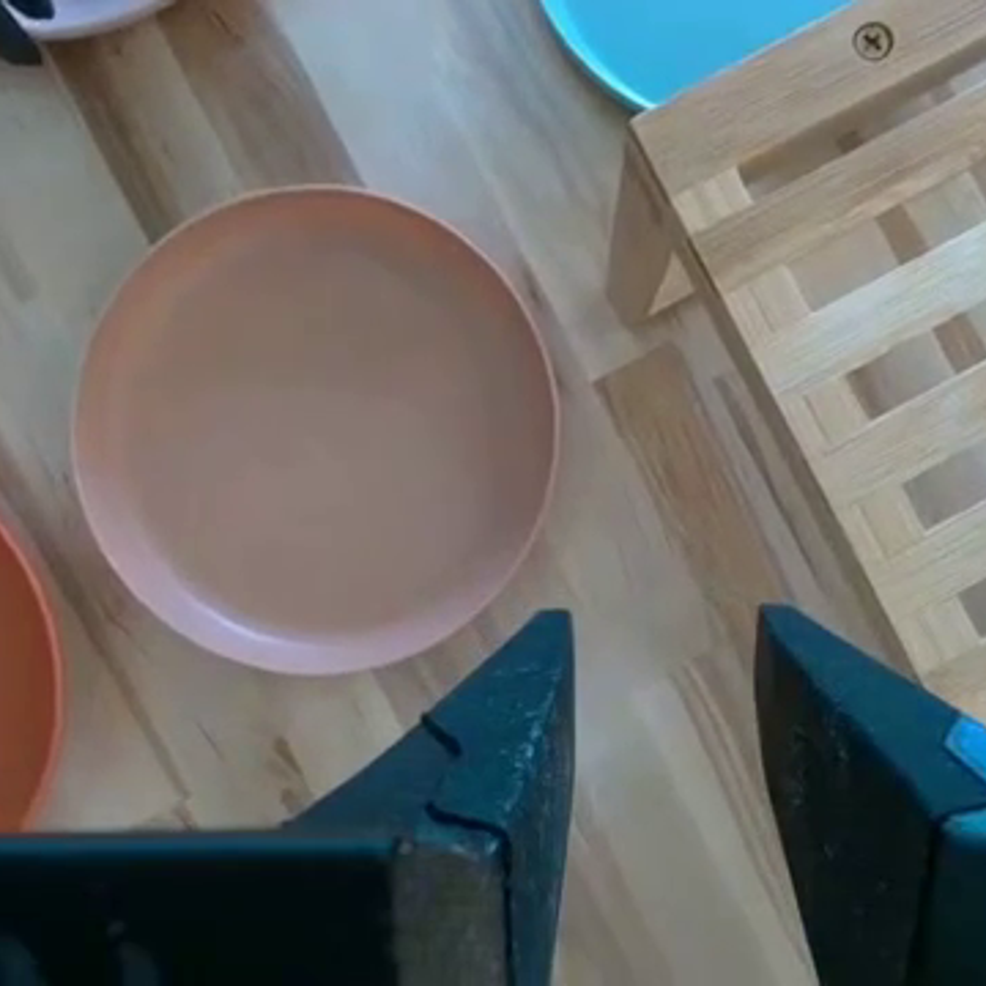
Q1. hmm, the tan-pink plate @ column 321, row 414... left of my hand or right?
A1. The tan-pink plate @ column 321, row 414 is positioned to the gripper's left.

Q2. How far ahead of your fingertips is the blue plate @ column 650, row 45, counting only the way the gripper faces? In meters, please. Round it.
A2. Depth-wise, along the approach, the blue plate @ column 650, row 45 lies in front of the fingers by 0.30 m.

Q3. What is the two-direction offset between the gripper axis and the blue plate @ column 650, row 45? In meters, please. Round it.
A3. The sideways and vertical offset from the gripper's axis to the blue plate @ column 650, row 45 is 0.02 m right and 0.10 m up.

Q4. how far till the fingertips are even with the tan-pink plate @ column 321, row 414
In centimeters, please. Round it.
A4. Moving straight along its axis, the tool tip reaches the level of the tan-pink plate @ column 321, row 414 after 25 cm.

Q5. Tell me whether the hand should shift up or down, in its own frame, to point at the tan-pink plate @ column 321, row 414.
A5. In the gripper's own frame, the vertical direction toward the tan-pink plate @ column 321, row 414 is down.

